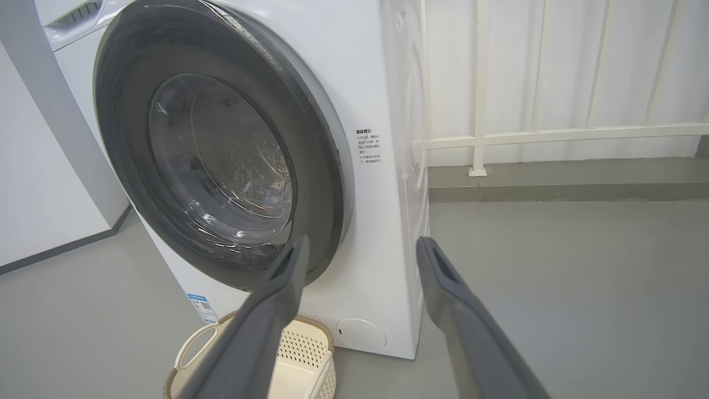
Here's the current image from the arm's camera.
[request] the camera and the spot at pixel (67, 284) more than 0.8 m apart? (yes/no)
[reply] Yes
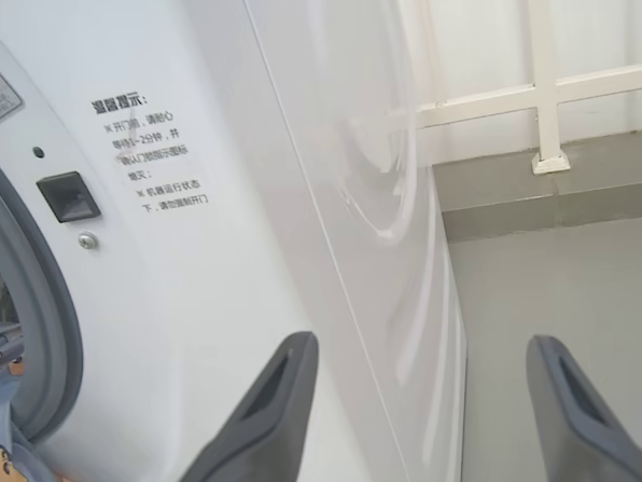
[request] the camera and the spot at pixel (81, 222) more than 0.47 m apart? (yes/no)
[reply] No
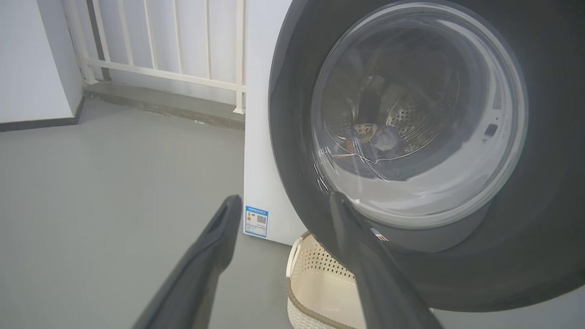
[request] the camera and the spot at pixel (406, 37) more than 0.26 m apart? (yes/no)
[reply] Yes
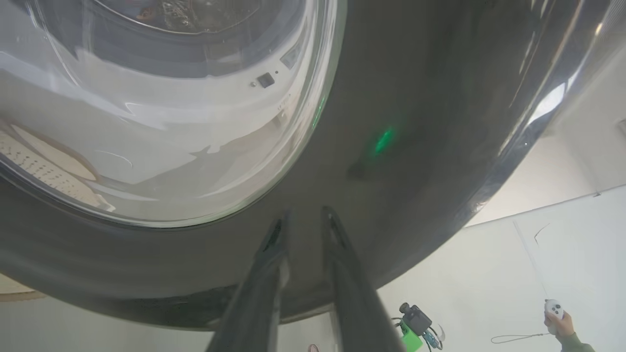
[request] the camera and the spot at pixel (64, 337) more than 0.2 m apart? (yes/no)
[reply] Yes
